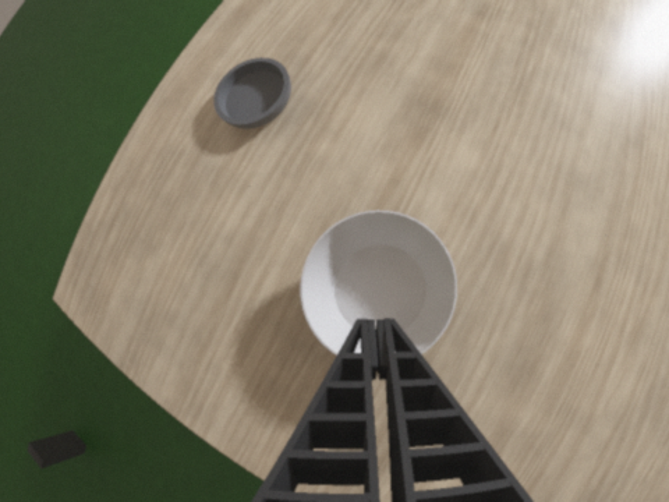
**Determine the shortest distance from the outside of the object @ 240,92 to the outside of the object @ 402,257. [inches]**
4.8 inches

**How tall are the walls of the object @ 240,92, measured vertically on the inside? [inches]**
0.5 inches

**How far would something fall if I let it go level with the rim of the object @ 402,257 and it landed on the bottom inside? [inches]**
1.2 inches

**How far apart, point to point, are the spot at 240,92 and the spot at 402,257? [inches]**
8.5 inches

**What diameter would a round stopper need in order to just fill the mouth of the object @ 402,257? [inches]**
3.9 inches

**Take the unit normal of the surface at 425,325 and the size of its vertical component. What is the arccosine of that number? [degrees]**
57 degrees

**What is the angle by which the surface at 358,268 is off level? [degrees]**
0 degrees

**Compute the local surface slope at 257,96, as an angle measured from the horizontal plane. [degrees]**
0 degrees

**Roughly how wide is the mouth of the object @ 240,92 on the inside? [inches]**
2.6 inches

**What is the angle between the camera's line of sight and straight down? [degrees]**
13 degrees

